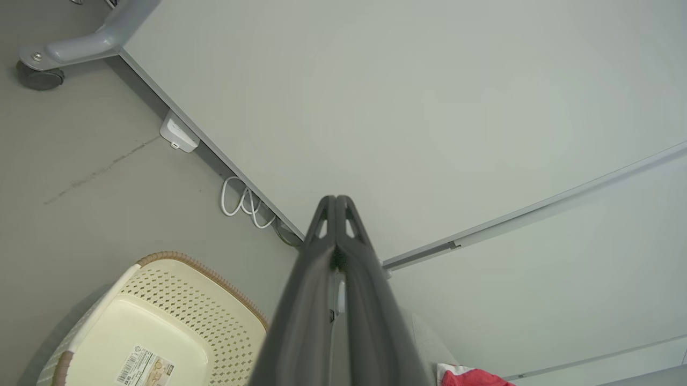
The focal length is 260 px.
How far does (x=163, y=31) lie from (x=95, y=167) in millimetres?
318

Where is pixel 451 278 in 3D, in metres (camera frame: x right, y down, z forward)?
(0.408, 0.350, 0.972)

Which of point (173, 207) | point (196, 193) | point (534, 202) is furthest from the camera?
point (534, 202)

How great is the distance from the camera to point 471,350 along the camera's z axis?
4.133ft

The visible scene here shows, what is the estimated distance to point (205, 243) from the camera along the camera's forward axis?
633 mm

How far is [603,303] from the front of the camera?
1.014 m

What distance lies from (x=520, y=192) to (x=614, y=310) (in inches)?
33.89

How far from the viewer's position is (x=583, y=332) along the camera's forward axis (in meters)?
1.132

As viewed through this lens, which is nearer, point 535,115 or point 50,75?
point 50,75

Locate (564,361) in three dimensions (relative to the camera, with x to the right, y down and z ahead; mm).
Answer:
(1158, 917, 1289)

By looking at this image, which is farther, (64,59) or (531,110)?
(531,110)

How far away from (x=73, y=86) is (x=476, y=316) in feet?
4.864

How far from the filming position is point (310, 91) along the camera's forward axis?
613 millimetres

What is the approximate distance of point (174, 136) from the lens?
0.668 meters

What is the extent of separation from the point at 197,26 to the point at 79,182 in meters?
0.383

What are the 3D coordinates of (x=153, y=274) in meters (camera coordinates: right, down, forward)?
(-0.302, 0.144, 0.413)

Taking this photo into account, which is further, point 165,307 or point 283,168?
point 283,168

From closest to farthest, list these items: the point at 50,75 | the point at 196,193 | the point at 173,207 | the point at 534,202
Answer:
1. the point at 50,75
2. the point at 173,207
3. the point at 196,193
4. the point at 534,202

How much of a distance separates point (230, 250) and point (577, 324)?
1464mm

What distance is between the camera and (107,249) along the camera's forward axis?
1.476 ft

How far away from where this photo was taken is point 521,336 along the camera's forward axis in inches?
46.18

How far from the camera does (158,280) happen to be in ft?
1.402

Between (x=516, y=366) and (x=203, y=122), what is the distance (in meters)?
1.832
